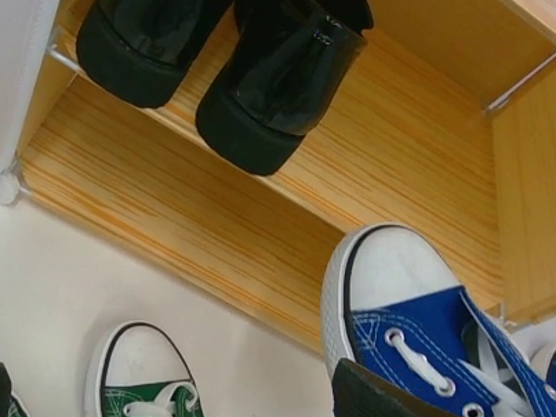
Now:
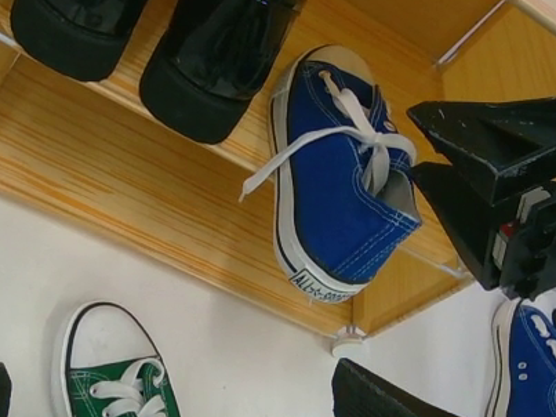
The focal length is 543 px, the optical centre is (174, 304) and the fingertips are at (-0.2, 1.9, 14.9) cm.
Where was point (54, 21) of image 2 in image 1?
[119, 49]
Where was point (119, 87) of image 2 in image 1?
[175, 115]
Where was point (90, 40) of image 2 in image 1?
[151, 69]
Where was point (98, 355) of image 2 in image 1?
[134, 375]
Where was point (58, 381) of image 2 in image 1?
[92, 398]
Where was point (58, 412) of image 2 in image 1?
out of view
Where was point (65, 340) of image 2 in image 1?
[102, 357]
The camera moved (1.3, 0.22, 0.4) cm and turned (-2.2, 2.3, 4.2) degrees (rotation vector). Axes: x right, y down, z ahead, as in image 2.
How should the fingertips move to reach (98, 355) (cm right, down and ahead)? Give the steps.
In image 1: (134, 375)
Lens distortion: small
With the camera's turn undone = (134, 375) rotated by (2.2, -2.3, -4.2) degrees = (117, 358)
Disparity in x = 117 - 98 = 19 px
Pixels from centre = 117 - 174 = -57 px
Depth = (focal length * move right - pixels from centre * move ahead) / disparity = (543 * 1.3 - (-57) * 0.4) / 19 = (705.9 - (-22.8)) / 19 = 728.7 / 19 = 38.4 cm
Right of the camera = (x - centre x) * depth / focal length = (98 - 174) * 38.4 / 543 = -5.4 cm
Down from the camera = (y - centre y) * depth / focal length = (355 - 304) * 38.4 / 543 = 3.6 cm
From the fingertips = (right, down, depth) - fingertips = (-5.4, 3.6, 38.4) - (-0.2, 1.9, 14.9) = (-5.2, 1.7, 23.5) cm
Between the fingers? no
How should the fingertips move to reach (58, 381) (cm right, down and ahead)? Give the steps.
In image 1: (92, 398)
Lens distortion: small
With the camera's turn undone = (92, 398) rotated by (2.2, -2.3, -4.2) degrees = (77, 384)
Disparity in x = 77 - 58 = 19 px
Pixels from centre = 77 - 174 = -97 px
Depth = (focal length * move right - pixels from centre * move ahead) / disparity = (543 * 1.3 - (-97) * 0.4) / 19 = (705.9 - (-38.8)) / 19 = 744.7 / 19 = 39.2 cm
Right of the camera = (x - centre x) * depth / focal length = (58 - 174) * 39.2 / 543 = -8.4 cm
Down from the camera = (y - centre y) * depth / focal length = (381 - 304) * 39.2 / 543 = 5.6 cm
From the fingertips = (right, down, depth) - fingertips = (-8.4, 5.6, 39.2) - (-0.2, 1.9, 14.9) = (-8.2, 3.7, 24.3) cm
Between the fingers? no
